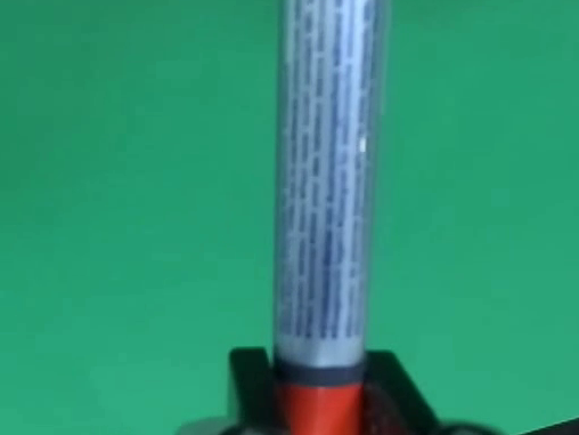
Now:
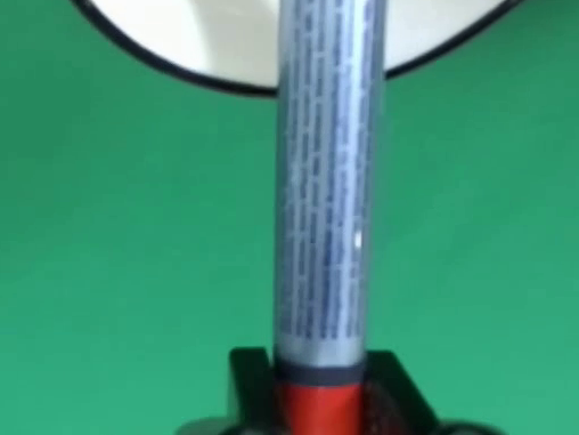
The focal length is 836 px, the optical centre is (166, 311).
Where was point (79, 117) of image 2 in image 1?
[103, 35]
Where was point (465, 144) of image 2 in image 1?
[464, 26]
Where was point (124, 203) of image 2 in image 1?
[153, 120]
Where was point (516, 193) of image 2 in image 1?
[522, 73]
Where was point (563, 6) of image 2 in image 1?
out of view
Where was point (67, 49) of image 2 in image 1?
out of view
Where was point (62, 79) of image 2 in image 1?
out of view
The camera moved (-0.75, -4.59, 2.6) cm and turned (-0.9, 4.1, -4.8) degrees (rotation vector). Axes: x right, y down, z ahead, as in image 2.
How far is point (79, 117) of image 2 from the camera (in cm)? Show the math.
Match in image 1: (103, 35)
Lens distortion: small
Corrected for the turn = (103, 35) rotated by (0.9, -4.1, 4.8) degrees = (66, 11)
Shift in y = 11 - 117 = -106 px
Pixels from centre = 11 - 311 = -300 px
Depth = (focal length × move down - pixels from centre × move ahead) / shift = (836 × (-4.59) - (-300) × 2.6) / (-106) = (-3837.24 - (-780)) / (-106) = -3057.24 / (-106) = 28.8 cm
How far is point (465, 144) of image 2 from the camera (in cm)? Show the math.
Match in image 1: (464, 26)
Lens distortion: small
Corrected for the turn = (464, 26) rotated by (0.9, -4.1, 4.8) degrees = (422, 41)
Shift in y = 41 - 144 = -103 px
Pixels from centre = 41 - 311 = -270 px
Depth = (focal length × move down - pixels from centre × move ahead) / shift = (836 × (-4.59) - (-270) × 2.6) / (-103) = (-3837.24 - (-702)) / (-103) = -3135.24 / (-103) = 30.4 cm
